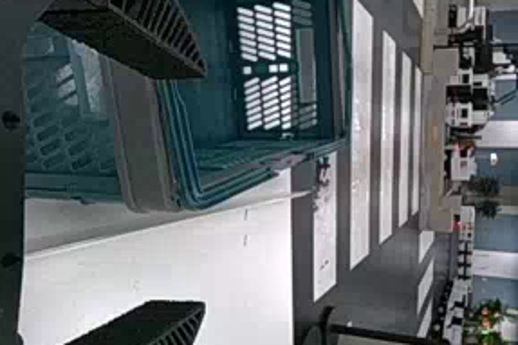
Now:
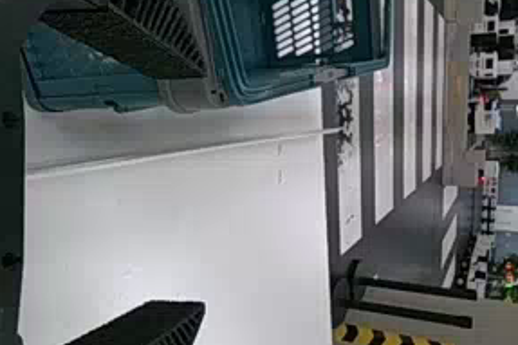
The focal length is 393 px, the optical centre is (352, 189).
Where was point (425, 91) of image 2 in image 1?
[402, 138]
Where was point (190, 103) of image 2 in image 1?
[149, 205]
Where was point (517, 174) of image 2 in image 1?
[492, 219]
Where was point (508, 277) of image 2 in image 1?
[484, 323]
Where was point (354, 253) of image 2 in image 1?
[328, 300]
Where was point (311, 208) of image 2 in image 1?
[276, 268]
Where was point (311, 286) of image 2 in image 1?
out of view
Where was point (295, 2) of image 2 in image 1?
[265, 82]
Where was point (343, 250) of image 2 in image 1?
[317, 296]
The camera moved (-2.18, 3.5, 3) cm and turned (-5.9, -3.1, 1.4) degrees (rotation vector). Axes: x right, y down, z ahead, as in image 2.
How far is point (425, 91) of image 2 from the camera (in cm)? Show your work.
In image 1: (402, 138)
Lens distortion: small
Corrected for the turn = (402, 138) rotated by (5.9, 3.1, -1.4) degrees = (423, 94)
Shift in y = 94 - 91 = 3 px, too small to triangulate
Depth ≈ 489.9 cm
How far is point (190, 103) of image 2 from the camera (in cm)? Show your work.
In image 1: (149, 205)
Lens distortion: small
Corrected for the turn = (149, 205) rotated by (5.9, 3.1, -1.4) degrees = (175, 169)
Shift in y = 169 - 103 = 66 px
Pixels from centre = 169 - 189 = -20 px
Depth = (focal length · move down - pixels from centre · move ahead) / shift = (393 · 3.5 - (-20) · 3) / 66 = (1375.5 - (-60)) / 66 = 1435.5 / 66 = 21.8 cm
